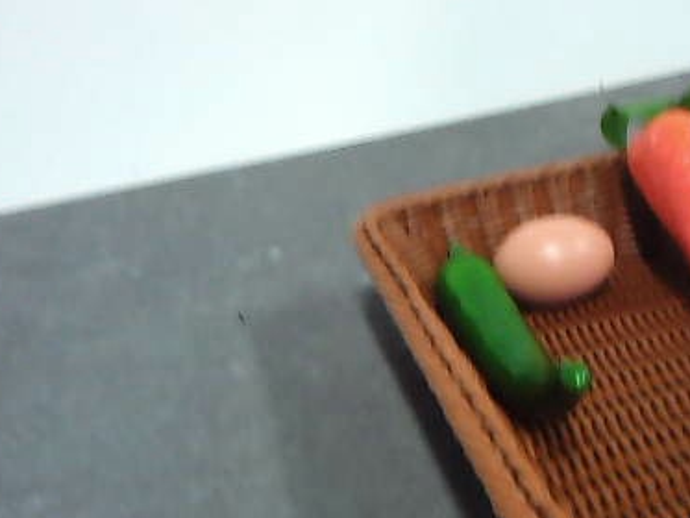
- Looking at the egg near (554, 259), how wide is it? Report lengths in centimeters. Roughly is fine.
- 6 cm
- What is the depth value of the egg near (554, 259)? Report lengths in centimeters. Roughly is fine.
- 40 cm
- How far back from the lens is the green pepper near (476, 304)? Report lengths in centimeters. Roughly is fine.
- 37 cm
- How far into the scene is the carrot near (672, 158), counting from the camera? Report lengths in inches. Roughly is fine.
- 16 in
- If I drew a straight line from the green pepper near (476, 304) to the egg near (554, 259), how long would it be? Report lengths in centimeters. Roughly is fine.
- 5 cm
